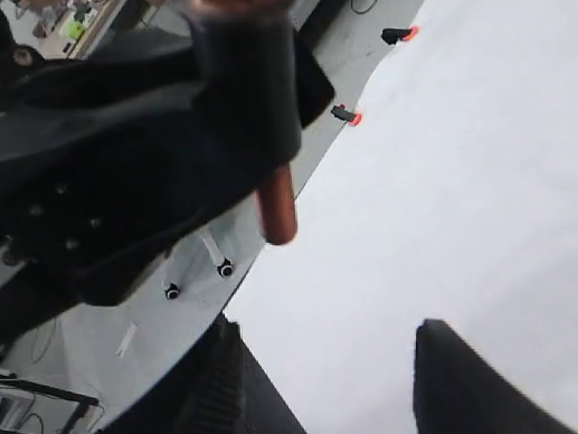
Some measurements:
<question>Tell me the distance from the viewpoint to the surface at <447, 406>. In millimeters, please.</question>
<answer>~82 mm</answer>
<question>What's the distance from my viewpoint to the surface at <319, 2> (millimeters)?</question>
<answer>~2369 mm</answer>
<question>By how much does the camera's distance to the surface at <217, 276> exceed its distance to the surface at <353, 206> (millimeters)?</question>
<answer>~1331 mm</answer>
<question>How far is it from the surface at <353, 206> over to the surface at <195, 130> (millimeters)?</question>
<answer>~492 mm</answer>
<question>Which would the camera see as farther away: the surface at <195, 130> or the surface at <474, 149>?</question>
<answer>the surface at <474, 149></answer>
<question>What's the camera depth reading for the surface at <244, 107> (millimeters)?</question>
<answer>~113 mm</answer>
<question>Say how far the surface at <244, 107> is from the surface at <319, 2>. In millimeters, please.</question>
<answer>~2439 mm</answer>
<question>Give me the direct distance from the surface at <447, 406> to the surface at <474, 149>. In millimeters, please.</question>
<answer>~455 mm</answer>
